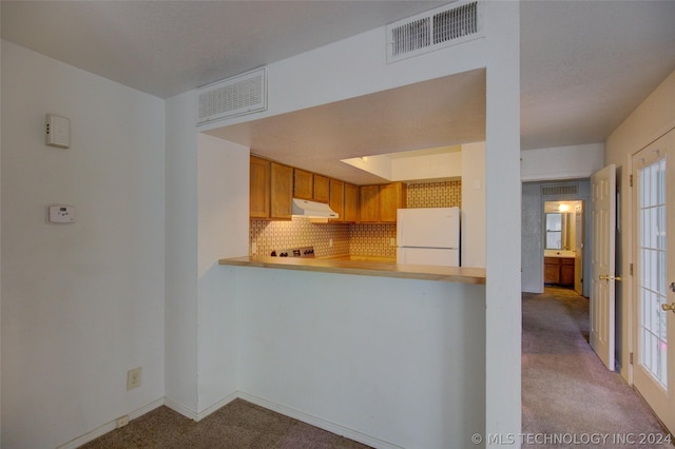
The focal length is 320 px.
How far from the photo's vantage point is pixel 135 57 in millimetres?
1803

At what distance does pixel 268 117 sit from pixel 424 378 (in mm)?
1782

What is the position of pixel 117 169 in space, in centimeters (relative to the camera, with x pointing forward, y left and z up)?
(215, 149, 38)

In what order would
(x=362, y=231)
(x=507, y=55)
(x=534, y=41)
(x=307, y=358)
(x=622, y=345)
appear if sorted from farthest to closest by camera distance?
(x=362, y=231)
(x=622, y=345)
(x=307, y=358)
(x=534, y=41)
(x=507, y=55)

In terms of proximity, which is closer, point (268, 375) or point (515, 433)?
point (515, 433)

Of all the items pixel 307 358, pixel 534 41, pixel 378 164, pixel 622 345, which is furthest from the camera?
pixel 378 164

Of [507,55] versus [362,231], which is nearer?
[507,55]

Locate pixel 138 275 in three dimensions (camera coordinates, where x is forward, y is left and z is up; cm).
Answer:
(227, 142, -37)

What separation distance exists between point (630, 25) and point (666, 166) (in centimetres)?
113

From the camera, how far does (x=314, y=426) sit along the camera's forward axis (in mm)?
2139

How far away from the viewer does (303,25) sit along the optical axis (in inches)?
60.0

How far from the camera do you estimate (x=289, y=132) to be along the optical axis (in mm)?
2217

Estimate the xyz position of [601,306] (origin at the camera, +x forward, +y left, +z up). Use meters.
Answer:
(3.20, -2.67, -0.83)

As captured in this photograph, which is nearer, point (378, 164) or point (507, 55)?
point (507, 55)

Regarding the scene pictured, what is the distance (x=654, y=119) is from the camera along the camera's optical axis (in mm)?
2340

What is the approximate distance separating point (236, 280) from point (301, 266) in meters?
0.78

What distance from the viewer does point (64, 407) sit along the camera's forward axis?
1.89m

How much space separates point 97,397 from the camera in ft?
6.70

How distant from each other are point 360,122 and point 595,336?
11.7 feet

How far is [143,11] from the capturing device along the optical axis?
4.63 feet

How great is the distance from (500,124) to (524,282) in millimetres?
6417

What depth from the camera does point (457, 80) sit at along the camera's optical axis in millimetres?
1450

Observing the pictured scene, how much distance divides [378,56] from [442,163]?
2.97m
